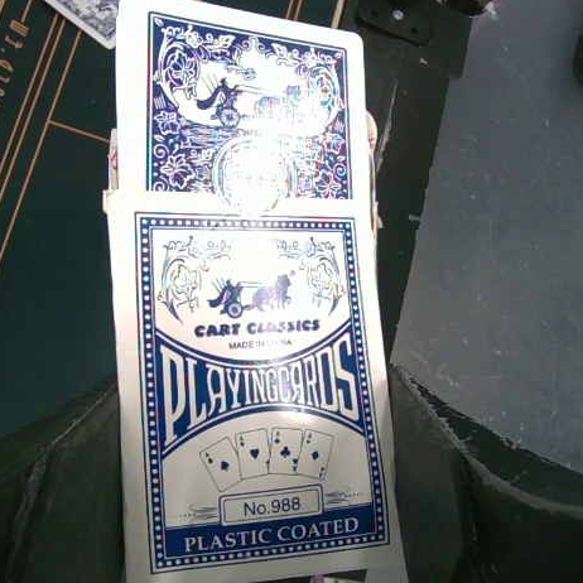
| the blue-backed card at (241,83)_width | 6.2 centimetres. |
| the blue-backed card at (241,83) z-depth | 13.1 centimetres. |
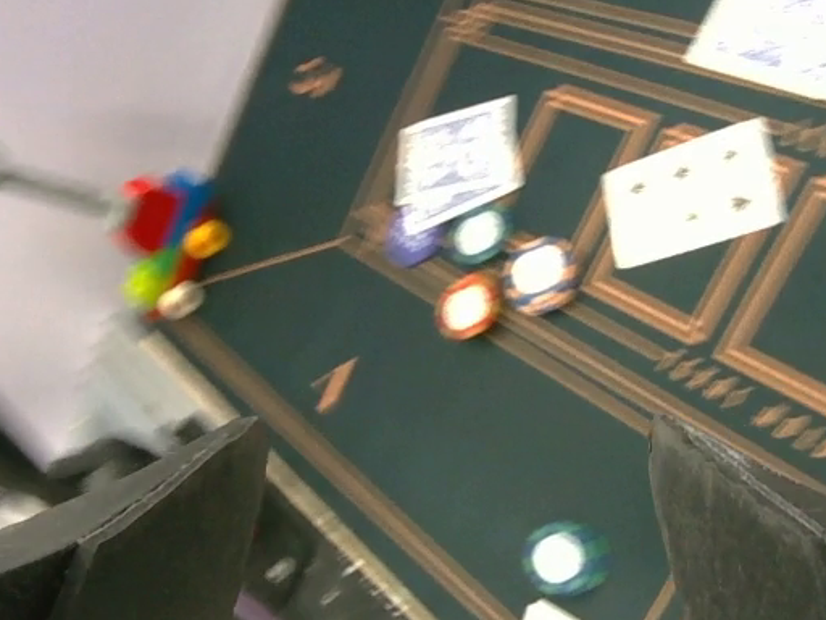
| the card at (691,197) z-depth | 40.2 centimetres. |
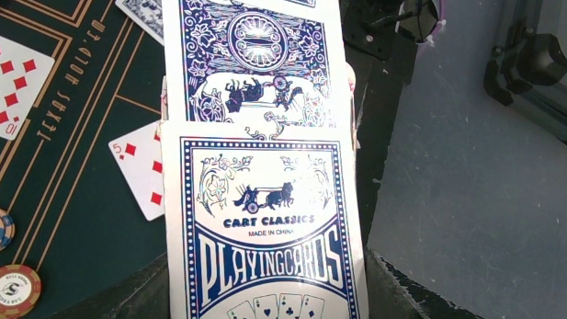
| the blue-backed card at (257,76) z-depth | 13.1 centimetres. |
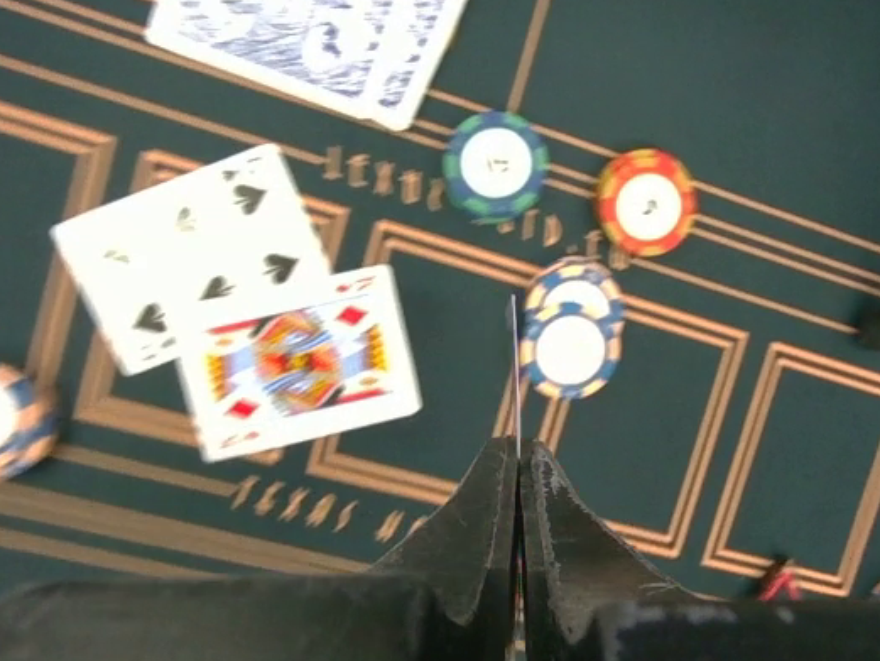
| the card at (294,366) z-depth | 30.0 centimetres. |
